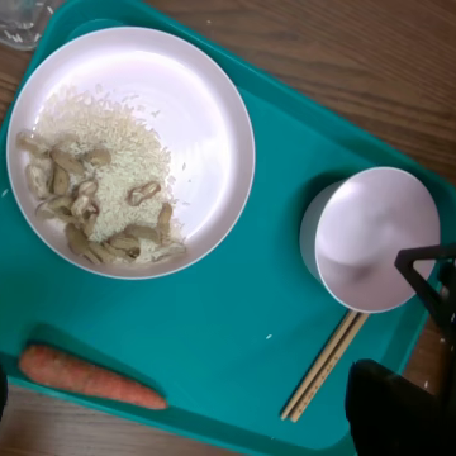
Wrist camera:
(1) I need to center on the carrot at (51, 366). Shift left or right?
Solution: Left
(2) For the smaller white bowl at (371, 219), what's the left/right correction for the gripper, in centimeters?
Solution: Right: 17.8 centimeters
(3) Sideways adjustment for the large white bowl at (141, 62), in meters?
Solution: Left: 0.027 meters
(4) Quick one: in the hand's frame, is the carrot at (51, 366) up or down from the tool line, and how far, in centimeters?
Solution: Down: 15.3 centimeters
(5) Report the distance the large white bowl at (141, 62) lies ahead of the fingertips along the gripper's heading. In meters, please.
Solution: 0.264 meters
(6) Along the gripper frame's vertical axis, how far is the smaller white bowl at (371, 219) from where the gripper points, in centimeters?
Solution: Down: 8.5 centimeters
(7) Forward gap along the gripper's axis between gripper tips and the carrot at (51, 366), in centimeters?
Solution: 15.8 centimeters
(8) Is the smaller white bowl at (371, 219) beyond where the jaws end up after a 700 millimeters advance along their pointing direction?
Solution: No
